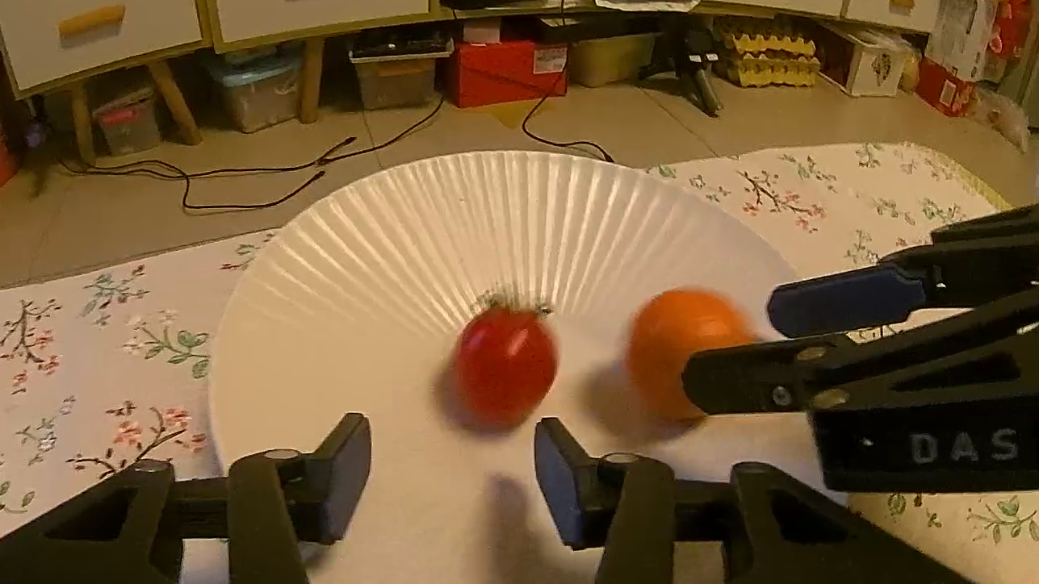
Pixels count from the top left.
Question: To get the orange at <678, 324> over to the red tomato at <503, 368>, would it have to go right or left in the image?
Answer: left

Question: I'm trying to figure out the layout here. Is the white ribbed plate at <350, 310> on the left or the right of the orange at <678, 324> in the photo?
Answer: left

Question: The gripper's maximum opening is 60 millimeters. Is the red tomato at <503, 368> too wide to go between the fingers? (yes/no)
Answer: no

